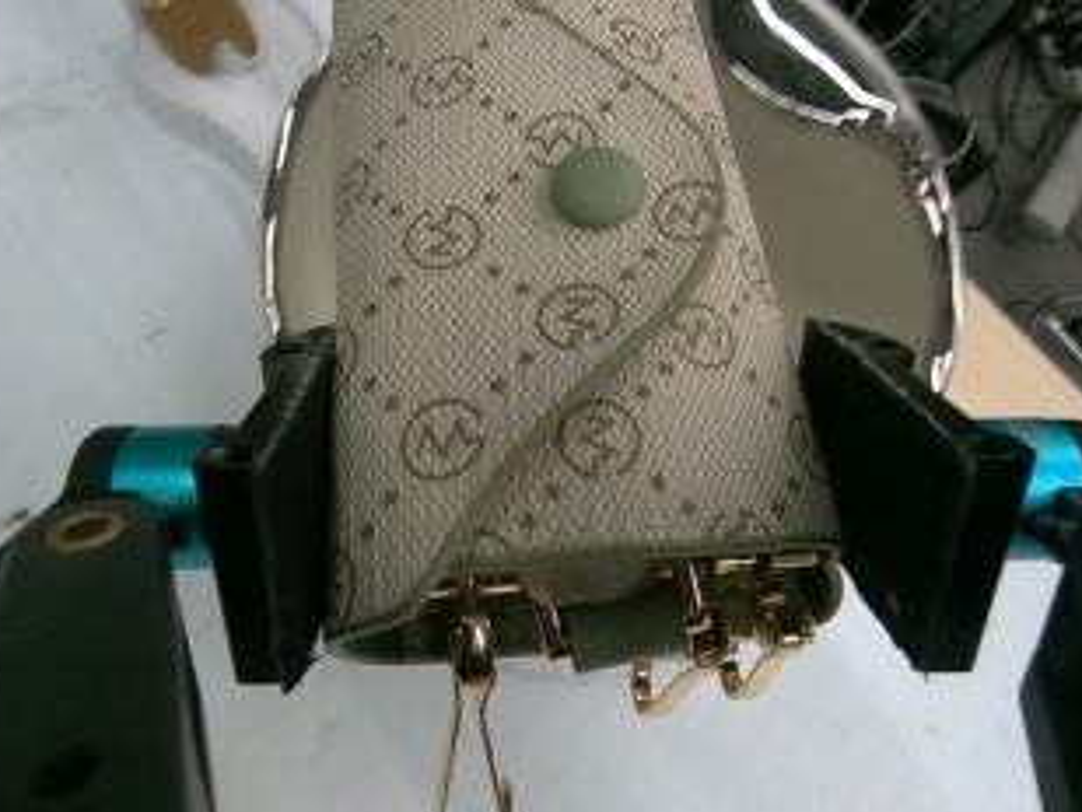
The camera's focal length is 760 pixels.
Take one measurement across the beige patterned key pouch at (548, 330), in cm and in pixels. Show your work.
Actual size ≈ 5.5 cm
Endpoints: (337, 330), (782, 330)
Apparent size = 782 - 337 = 445 px
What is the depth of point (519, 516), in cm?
8.2
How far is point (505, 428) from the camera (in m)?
0.086
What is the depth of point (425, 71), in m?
0.103
